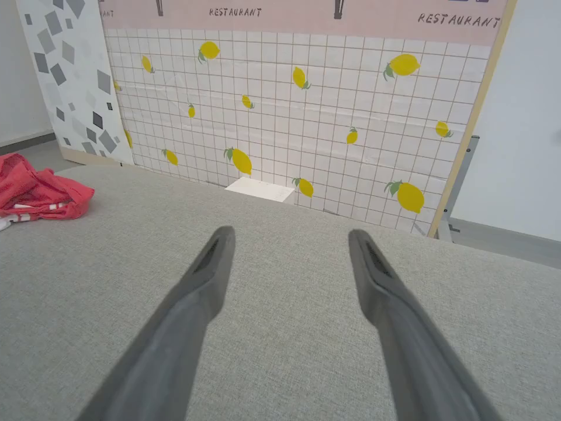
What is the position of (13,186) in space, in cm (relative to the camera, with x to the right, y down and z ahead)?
(-35.8, -3.2, 37.6)

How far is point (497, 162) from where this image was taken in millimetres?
894

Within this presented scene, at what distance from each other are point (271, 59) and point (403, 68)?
37.4cm

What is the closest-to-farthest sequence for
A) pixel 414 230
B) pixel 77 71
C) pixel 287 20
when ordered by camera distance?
pixel 287 20
pixel 414 230
pixel 77 71

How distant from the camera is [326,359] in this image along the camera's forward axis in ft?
0.784

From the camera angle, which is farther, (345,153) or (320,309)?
(345,153)

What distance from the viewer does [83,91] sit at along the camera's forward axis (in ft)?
4.051

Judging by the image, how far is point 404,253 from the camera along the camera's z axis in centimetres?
37.2

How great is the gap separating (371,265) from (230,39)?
97.2 centimetres

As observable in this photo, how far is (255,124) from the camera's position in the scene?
0.974 meters

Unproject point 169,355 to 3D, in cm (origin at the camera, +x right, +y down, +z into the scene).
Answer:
(-2.5, 3.3, 6.5)

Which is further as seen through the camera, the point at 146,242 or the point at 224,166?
the point at 224,166

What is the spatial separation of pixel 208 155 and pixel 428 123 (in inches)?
30.08

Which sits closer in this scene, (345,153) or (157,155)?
(345,153)

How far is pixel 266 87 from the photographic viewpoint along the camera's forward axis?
0.902 meters

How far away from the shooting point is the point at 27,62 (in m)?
1.599

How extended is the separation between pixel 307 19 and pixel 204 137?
1.751 feet

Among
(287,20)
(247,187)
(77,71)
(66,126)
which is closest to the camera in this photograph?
(287,20)

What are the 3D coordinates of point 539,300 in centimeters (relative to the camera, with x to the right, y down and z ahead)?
(29.0, 10.1, 31.2)

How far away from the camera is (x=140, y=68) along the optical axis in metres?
1.057

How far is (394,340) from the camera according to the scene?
69mm

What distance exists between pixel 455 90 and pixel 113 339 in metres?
0.849

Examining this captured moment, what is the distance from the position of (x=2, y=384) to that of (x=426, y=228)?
0.967 m
